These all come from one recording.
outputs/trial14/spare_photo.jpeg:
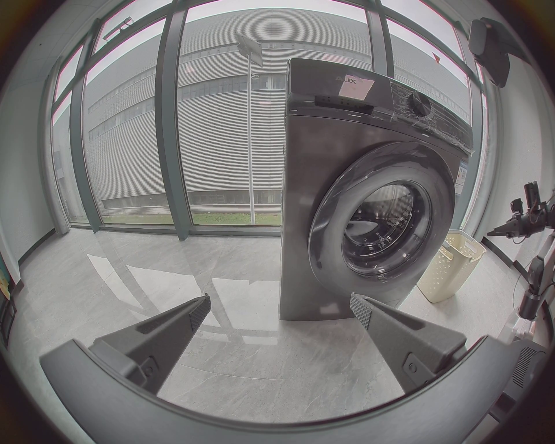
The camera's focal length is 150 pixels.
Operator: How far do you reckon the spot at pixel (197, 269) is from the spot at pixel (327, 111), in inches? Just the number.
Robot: 38.3
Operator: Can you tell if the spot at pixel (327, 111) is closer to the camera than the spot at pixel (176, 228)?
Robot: yes
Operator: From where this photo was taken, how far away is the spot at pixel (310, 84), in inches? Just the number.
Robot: 8.1
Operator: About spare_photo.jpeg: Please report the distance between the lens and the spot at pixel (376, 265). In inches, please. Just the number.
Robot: 17.1
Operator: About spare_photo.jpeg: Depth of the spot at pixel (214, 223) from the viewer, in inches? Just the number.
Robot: 48.1
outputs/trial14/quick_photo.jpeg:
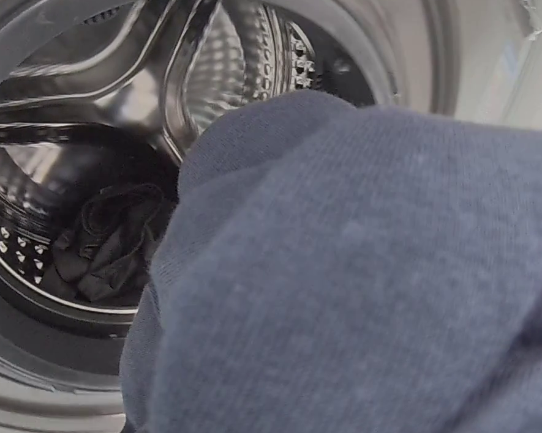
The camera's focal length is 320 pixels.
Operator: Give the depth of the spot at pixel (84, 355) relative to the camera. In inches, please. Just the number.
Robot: 8.8
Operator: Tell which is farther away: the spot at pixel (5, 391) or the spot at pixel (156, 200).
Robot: spot at pixel (156, 200)
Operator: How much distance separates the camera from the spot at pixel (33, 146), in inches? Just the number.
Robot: 13.3
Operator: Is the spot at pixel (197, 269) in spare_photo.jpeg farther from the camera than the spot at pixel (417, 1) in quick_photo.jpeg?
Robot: yes
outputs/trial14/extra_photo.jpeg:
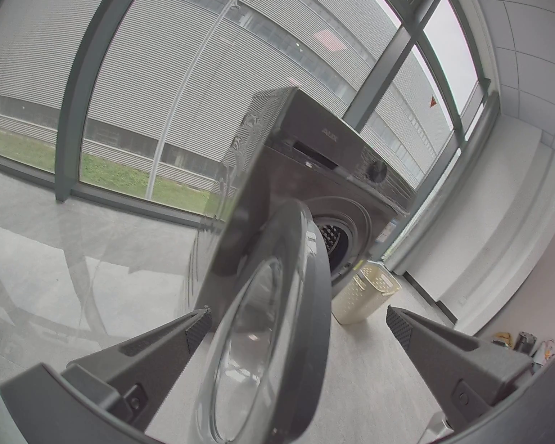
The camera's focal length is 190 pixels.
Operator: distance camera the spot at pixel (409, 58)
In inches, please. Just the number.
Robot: 35.0
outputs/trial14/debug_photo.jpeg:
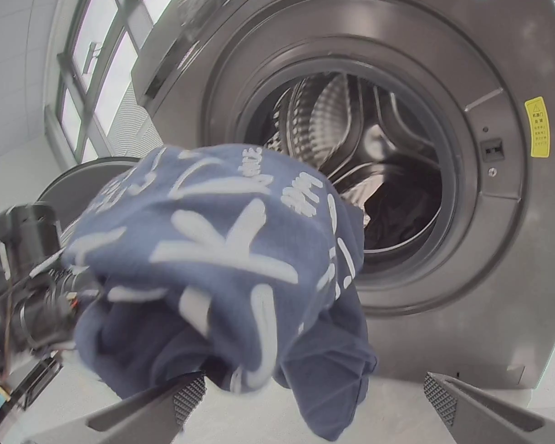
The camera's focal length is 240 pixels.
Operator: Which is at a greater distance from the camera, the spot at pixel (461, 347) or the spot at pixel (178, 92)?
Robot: spot at pixel (178, 92)
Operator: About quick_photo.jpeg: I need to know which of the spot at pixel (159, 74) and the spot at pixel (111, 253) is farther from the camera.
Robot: spot at pixel (159, 74)
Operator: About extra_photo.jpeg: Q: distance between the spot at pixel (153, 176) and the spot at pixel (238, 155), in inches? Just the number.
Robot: 31.3
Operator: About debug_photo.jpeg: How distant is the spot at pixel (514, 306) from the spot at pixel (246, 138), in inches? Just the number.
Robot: 17.4
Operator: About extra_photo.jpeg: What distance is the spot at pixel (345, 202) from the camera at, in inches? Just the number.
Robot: 18.6
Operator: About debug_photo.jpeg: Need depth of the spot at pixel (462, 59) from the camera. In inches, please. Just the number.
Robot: 6.0
